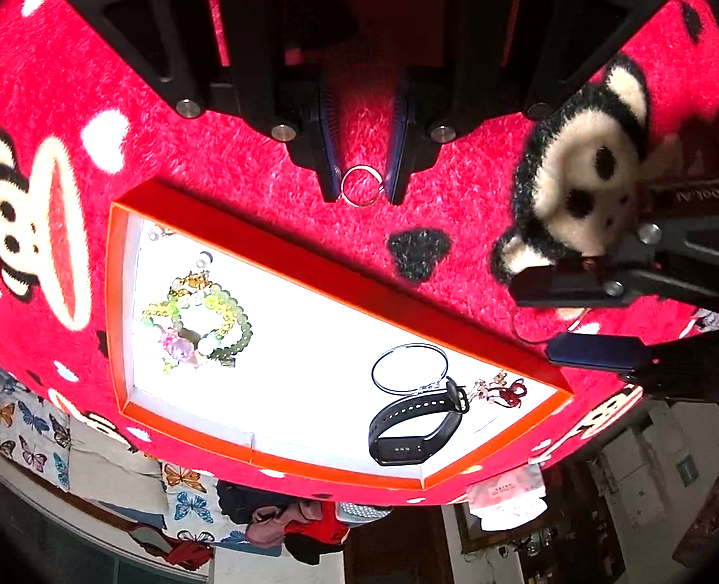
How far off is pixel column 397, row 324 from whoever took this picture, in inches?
5 inches

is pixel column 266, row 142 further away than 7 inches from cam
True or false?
False

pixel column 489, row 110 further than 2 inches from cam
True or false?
True

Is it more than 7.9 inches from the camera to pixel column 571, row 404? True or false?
True

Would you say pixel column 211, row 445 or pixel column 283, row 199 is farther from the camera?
Pixel column 211, row 445

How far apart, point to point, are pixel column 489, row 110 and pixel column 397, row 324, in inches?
4 inches

